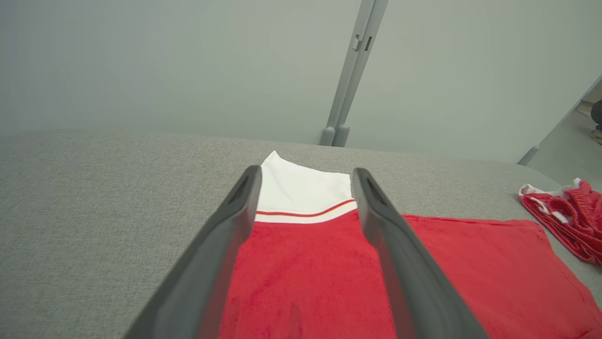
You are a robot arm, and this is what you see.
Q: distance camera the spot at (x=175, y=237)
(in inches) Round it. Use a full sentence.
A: From the viewpoint of this photo, the spot at (x=175, y=237) is 8 in away.
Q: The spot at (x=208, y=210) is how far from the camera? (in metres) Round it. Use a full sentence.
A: In this image, the depth of the spot at (x=208, y=210) is roughly 0.23 m.
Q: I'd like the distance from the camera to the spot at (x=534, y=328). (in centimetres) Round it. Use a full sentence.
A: Relative to the camera, the spot at (x=534, y=328) sits at a depth of 20 cm.
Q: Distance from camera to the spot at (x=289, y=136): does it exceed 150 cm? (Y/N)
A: N
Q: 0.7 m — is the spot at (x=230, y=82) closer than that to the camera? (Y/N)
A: Y
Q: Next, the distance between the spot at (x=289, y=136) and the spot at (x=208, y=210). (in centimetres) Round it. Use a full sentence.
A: The direct distance between the spot at (x=289, y=136) and the spot at (x=208, y=210) works out to 47 cm.
